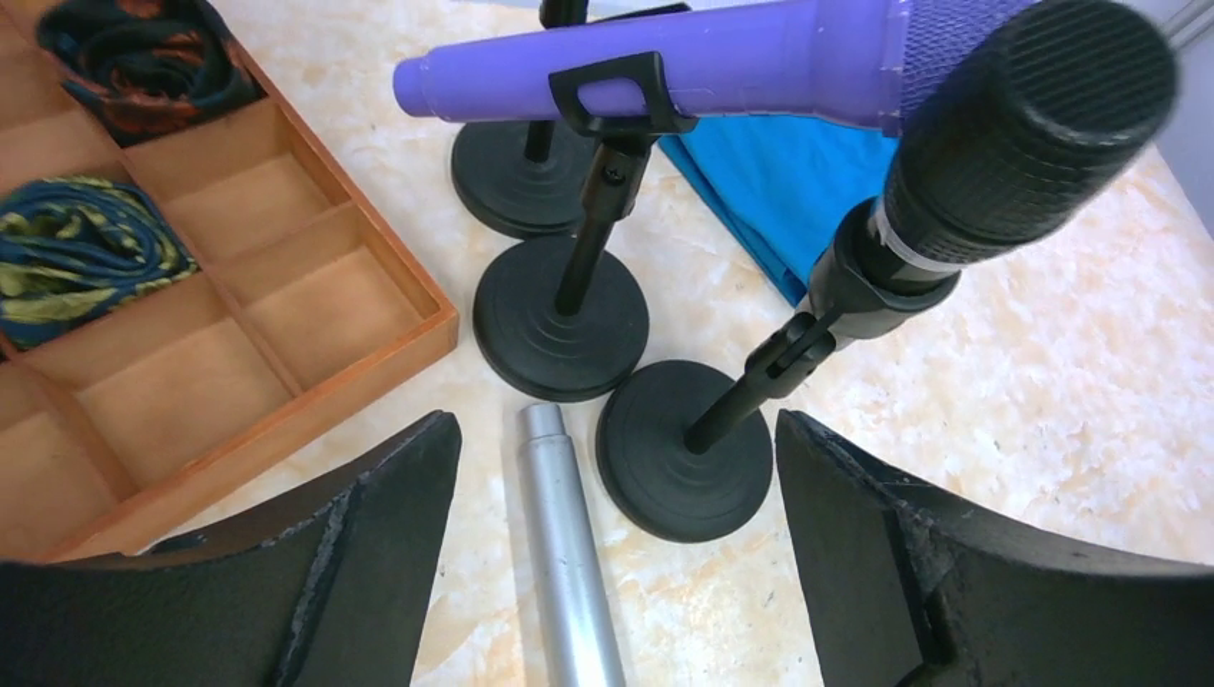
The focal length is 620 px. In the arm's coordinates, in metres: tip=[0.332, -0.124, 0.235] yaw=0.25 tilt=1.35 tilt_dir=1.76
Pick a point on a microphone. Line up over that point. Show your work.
Microphone: at (836, 60)
Spot straight below the gripper: (516, 553)
Offset right in the picture ~ 0.054 m
Offset up in the picture ~ 0.100 m
Picture right, in the arm's axes = (cos(yaw), sin(yaw)) = (cos(0.25), sin(0.25)) = (0.969, 0.247)
Picture up, in the arm's axes = (-sin(yaw), cos(yaw)) = (-0.247, 0.969)
Move = offset right * picture right + offset up * picture up = 0.054 * (0.969, 0.247) + 0.100 * (-0.247, 0.969) = (0.028, 0.110) m
Target = tip + move = (0.332, -0.124) + (0.028, 0.110) = (0.360, -0.014) m
Distance to move = sqrt(0.028**2 + 0.110**2) = 0.114 m
Lined up to begin with (within 0.02 m)? 0.114 >= 0.02, so no
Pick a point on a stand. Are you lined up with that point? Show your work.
Stand: at (559, 307)
Spot straight below the gripper: (516, 553)
Offset right in the picture ~ 0.012 m
Offset up in the picture ~ 0.138 m
Picture right, in the arm's axes = (cos(yaw), sin(yaw)) = (cos(0.25), sin(0.25)) = (0.969, 0.247)
Picture up, in the arm's axes = (-sin(yaw), cos(yaw)) = (-0.247, 0.969)
Move = offset right * picture right + offset up * picture up = 0.012 * (0.969, 0.247) + 0.138 * (-0.247, 0.969) = (-0.022, 0.137) m
Target = tip + move = (0.332, -0.124) + (-0.022, 0.137) = (0.310, 0.013) m
Distance to move = sqrt((-0.022)**2 + 0.137**2) = 0.139 m
Lined up (within 0.02 m)? 0.139 >= 0.02, so no
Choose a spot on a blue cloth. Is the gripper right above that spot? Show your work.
Blue cloth: at (782, 171)
Spot straight below the gripper: (516, 553)
Offset right in the picture ~ 0.179 m
Offset up in the picture ~ 0.285 m
Picture right, in the arm's axes = (cos(yaw), sin(yaw)) = (cos(0.25), sin(0.25)) = (0.969, 0.247)
Picture up, in the arm's axes = (-sin(yaw), cos(yaw)) = (-0.247, 0.969)
Move = offset right * picture right + offset up * picture up = 0.179 * (0.969, 0.247) + 0.285 * (-0.247, 0.969) = (0.103, 0.320) m
Target = tip + move = (0.332, -0.124) + (0.103, 0.320) = (0.435, 0.196) m
Distance to move = sqrt(0.103**2 + 0.320**2) = 0.336 m
Lined up (within 0.02 m)? 0.336 >= 0.02, so no
